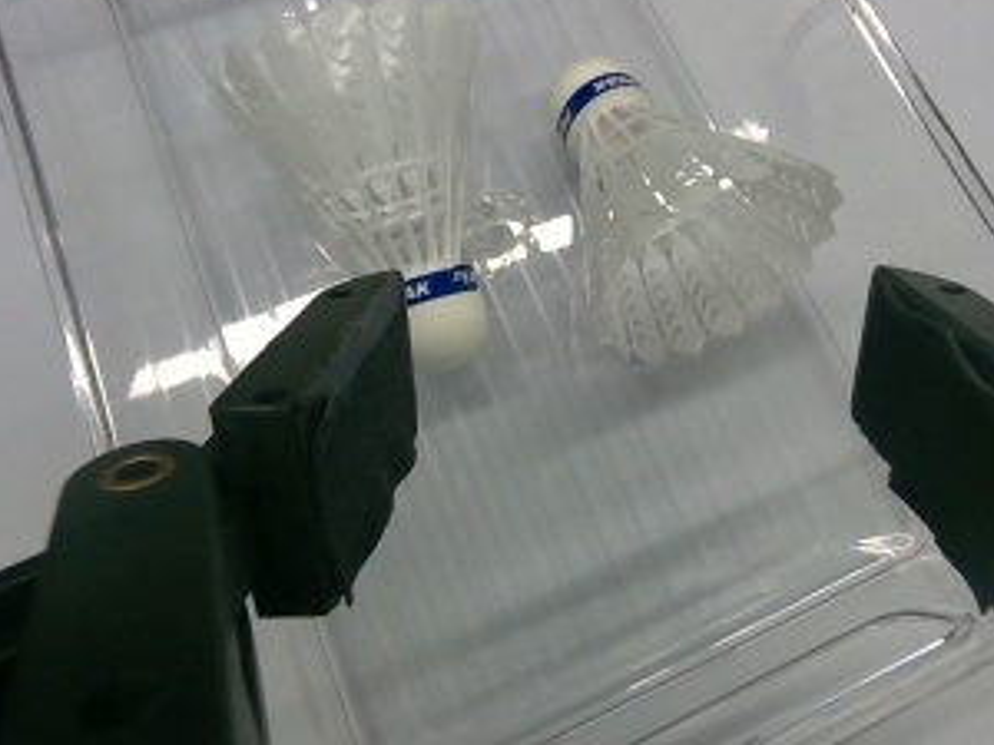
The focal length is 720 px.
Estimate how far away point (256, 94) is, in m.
0.150
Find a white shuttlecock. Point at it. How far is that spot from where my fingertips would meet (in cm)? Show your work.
Where the fingertips would meet: at (618, 316), depth ≈ 10.8 cm
White shuttlecock: at (707, 269), depth ≈ 19.8 cm
Forward = object depth - fingertip depth = 19.8 - 10.8 = 9.0 cm
Right of the fingertips ≈ 2.8 cm
Down from the fingertips ≈ -1.7 cm
Total distance = √(forward² + right² + down²) = √(9.0² + 2.8² + (-1.7)²) = 9.6 cm
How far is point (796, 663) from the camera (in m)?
0.179
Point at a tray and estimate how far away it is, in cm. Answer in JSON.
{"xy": [657, 574], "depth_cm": 18.1}
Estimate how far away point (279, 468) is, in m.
0.072
